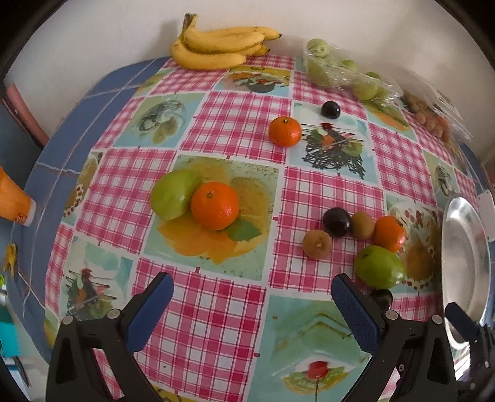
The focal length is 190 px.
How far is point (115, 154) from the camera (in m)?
0.204
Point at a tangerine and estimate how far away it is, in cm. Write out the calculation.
Pixel: (213, 203)
Opposite edges: (214, 181), (214, 230)
Size in pixels = 230 - 181 = 49 px
Real size ~ 4.0 cm
Distance = focal length * real size / size in pixels = 190 * 4.0 / 49 = 15.5 cm
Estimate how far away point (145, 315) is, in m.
0.069
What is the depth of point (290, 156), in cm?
20.1
